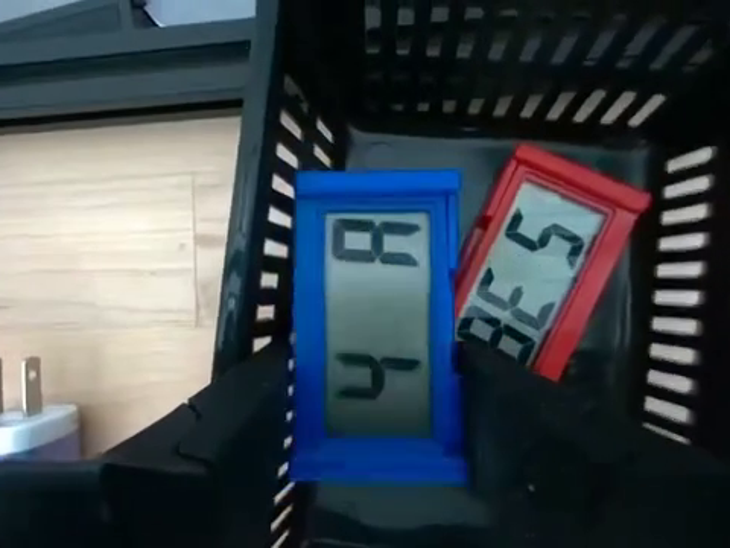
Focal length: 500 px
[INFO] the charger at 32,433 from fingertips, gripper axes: 0.09m left / 0.03m down / 0.01m forward
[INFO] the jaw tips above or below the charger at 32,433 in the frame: above
